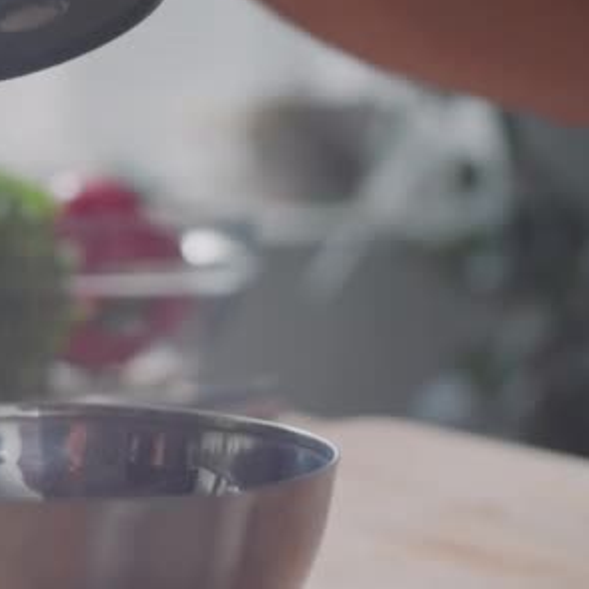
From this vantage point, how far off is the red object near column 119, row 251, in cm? 135.3 centimetres
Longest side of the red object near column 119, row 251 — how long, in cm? 9.6 centimetres
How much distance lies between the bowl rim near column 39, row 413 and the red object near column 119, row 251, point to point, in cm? 46.1 centimetres
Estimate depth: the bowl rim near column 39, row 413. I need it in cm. 89.7 centimetres
